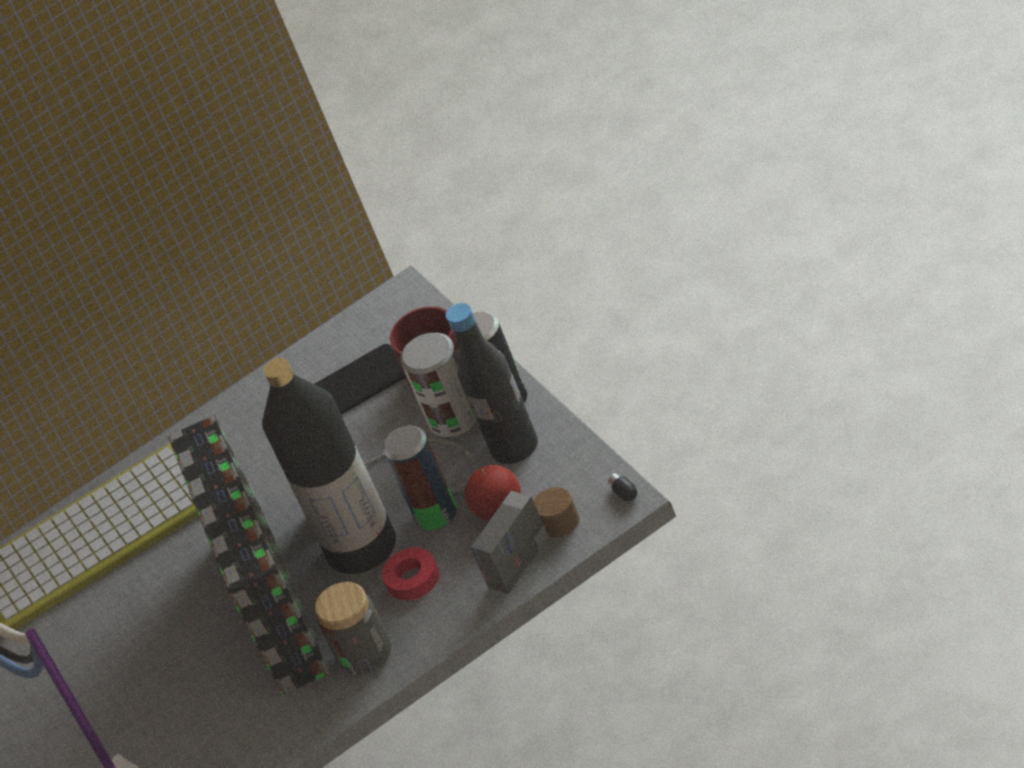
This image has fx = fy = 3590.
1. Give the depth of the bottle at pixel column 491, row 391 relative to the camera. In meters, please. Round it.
4.2
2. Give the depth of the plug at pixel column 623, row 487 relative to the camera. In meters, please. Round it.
4.2
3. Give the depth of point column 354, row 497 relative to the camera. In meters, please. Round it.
4.1
